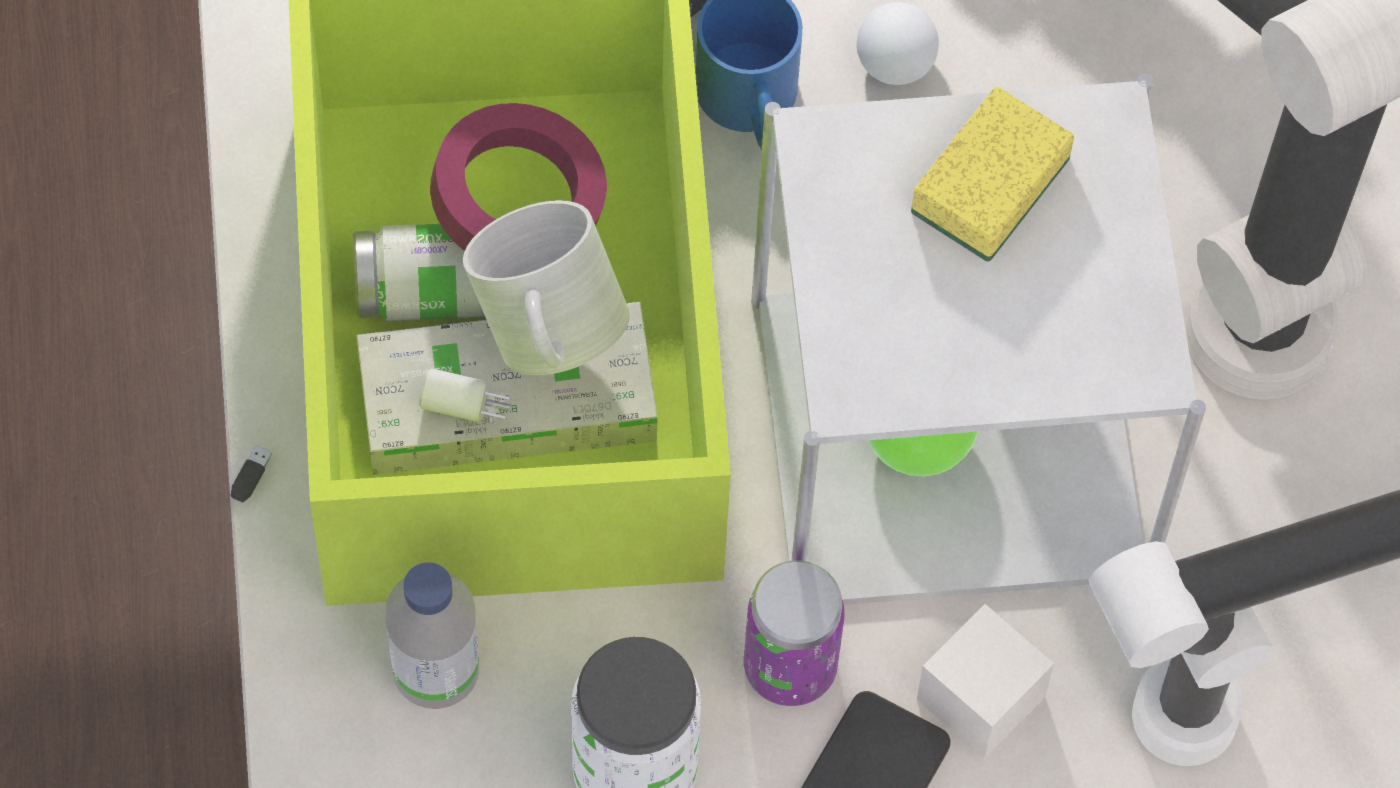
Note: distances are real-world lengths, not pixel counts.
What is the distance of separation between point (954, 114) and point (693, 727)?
0.41 meters

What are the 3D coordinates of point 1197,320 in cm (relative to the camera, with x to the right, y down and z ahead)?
(33.1, -4.9, 285.5)

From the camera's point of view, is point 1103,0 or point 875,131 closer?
point 875,131

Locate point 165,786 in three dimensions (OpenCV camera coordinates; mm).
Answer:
(-426, 313, 3417)

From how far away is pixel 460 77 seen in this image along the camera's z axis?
2.92m

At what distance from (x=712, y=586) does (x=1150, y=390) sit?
37.3cm

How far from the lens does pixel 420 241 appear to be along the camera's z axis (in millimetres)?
2830

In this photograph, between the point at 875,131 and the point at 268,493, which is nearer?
the point at 875,131

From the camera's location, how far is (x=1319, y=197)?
2.64 m

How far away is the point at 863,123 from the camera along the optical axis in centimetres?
264.4

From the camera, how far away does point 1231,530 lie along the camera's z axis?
9.279 ft

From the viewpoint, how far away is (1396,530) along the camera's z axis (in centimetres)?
258.6

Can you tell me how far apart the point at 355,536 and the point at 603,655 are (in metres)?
0.18

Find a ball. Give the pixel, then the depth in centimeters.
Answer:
[897,43], 291.8 centimeters

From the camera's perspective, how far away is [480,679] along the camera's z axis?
2.77 metres

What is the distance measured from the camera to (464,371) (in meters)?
2.82

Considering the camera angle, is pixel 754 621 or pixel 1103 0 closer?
pixel 754 621

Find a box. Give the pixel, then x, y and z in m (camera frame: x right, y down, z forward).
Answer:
[539,403], at (-0.105, 0.006, 2.811)

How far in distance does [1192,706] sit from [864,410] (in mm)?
313
